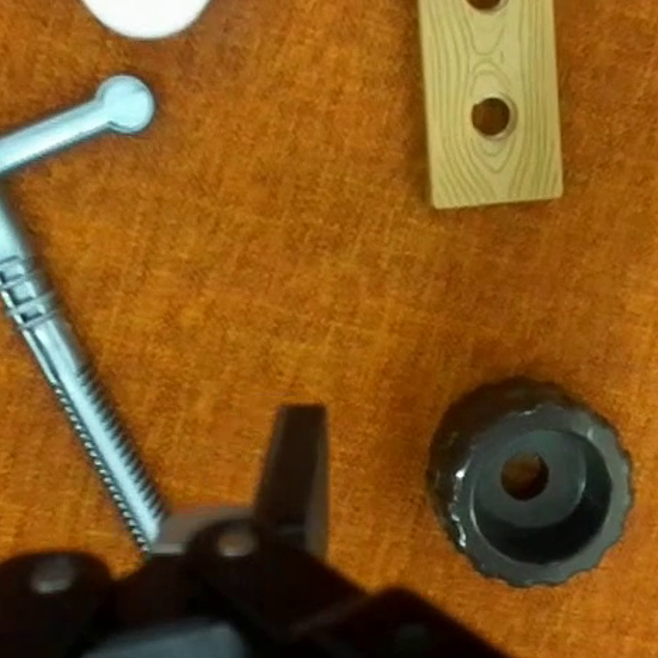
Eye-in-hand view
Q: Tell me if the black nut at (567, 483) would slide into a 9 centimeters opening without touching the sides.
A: Yes.
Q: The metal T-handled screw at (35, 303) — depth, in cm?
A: 27 centimeters.
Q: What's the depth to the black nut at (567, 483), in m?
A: 0.31 meters.
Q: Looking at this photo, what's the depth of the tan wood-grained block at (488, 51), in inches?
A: 11 inches.
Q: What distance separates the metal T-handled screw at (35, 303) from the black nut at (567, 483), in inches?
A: 6 inches.
